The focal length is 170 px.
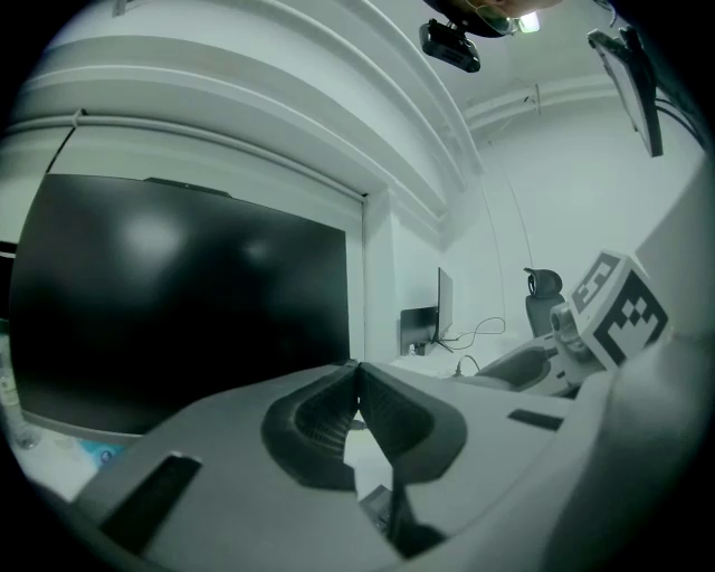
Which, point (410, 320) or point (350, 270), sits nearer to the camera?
point (410, 320)

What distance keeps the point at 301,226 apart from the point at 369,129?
93.6cm

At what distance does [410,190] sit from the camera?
1286 mm

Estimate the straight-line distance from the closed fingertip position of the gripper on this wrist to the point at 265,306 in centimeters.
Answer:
15.6

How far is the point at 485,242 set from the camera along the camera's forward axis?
1379 mm

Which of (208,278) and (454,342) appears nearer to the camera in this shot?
(208,278)

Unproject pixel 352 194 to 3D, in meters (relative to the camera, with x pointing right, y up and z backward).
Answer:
(-0.035, 0.560, -1.001)

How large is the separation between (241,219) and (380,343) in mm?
864

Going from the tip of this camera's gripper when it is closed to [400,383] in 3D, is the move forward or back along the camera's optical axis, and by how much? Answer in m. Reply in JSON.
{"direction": "back", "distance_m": 0.039}

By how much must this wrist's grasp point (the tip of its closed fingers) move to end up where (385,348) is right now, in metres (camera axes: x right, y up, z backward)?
(0.143, -0.298, -0.756)

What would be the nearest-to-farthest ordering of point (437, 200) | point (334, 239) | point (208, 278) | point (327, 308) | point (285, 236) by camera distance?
point (208, 278) < point (285, 236) < point (327, 308) < point (334, 239) < point (437, 200)

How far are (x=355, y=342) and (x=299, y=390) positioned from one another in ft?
2.989

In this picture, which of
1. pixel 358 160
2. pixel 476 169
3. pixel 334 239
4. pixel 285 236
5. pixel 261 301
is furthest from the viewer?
pixel 476 169

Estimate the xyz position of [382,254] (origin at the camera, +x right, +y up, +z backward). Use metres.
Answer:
(0.142, 0.166, -0.955)

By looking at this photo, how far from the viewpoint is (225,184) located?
1.712 ft

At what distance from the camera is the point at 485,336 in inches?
42.76

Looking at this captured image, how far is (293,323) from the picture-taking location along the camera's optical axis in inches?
8.70

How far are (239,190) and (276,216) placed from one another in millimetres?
581

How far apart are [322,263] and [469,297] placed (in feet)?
5.326

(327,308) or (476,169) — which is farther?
(476,169)

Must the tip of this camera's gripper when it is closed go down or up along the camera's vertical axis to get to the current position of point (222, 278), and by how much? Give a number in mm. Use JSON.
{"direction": "up", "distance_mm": 58}

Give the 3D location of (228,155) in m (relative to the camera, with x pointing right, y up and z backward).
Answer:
(-0.563, 0.554, -0.519)

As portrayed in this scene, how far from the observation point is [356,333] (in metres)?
0.939

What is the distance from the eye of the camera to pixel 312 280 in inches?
9.88

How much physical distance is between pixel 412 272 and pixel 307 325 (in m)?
0.967

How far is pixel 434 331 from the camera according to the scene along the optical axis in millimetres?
1060

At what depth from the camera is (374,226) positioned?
1.011m
